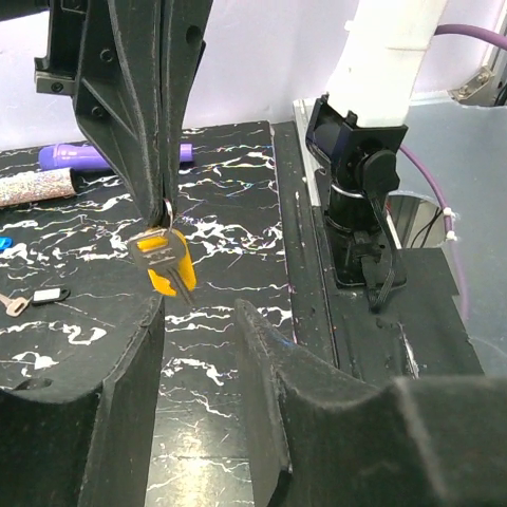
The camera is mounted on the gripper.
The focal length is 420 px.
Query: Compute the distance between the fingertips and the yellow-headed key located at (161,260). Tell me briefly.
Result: My estimate: 1.6 in.
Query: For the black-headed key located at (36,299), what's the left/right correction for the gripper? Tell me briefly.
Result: Best guess: 7.5 in to the left.
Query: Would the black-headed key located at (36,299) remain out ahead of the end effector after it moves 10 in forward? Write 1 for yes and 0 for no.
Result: 0
